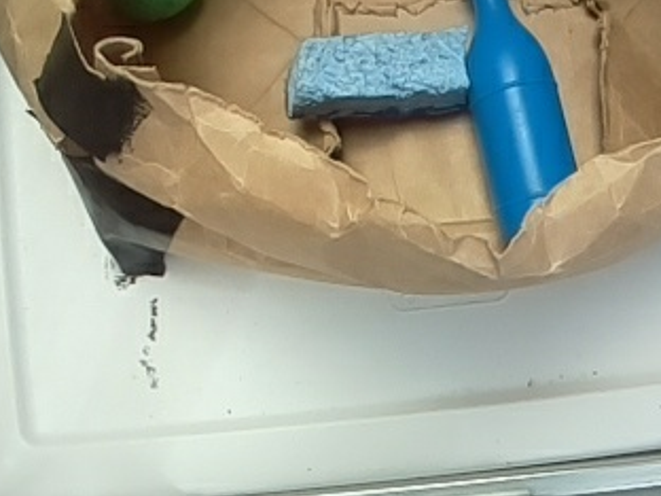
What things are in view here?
A blue bottle, a light blue textured block, part of a green object, a brown paper container, black tape and a white surface.

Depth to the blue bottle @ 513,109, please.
25.6 cm

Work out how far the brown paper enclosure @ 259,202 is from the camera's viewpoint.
16.7 cm

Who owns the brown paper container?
The photo can't tell me that.

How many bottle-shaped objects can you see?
Just one.

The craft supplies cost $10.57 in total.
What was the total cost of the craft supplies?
$10.57

